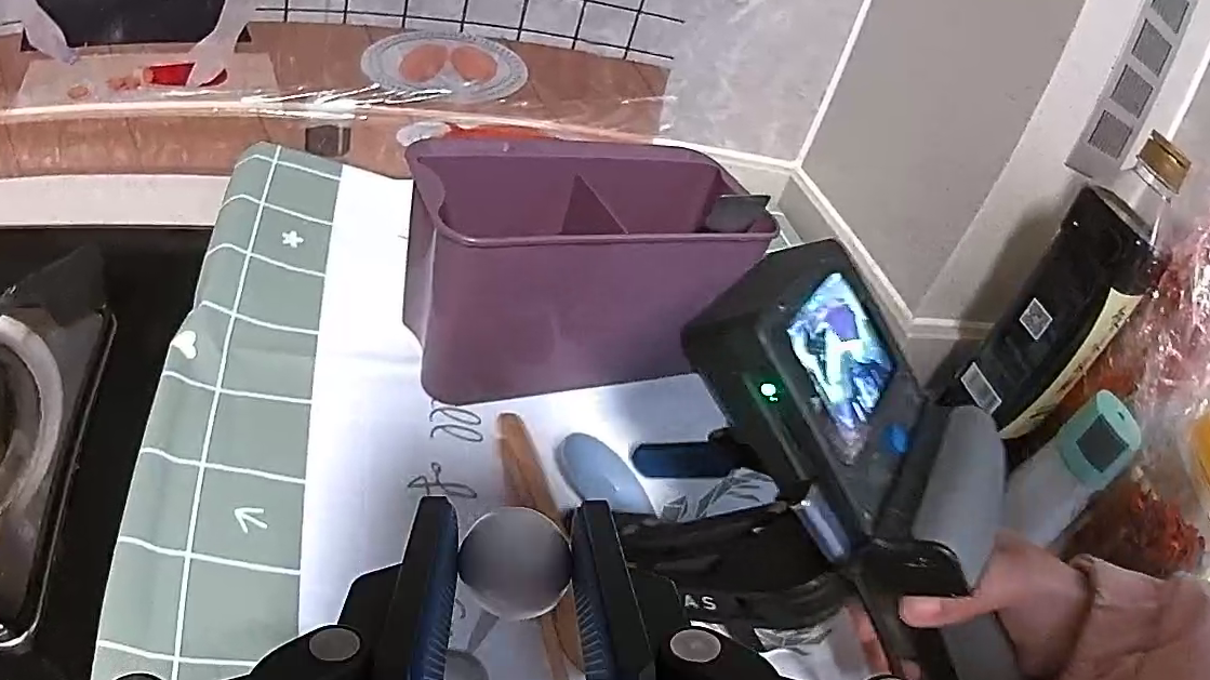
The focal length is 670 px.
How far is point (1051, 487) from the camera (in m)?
0.31
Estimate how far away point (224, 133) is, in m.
0.43
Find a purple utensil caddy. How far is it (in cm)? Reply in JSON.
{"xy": [558, 267], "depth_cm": 29.6}
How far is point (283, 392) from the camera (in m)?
0.33
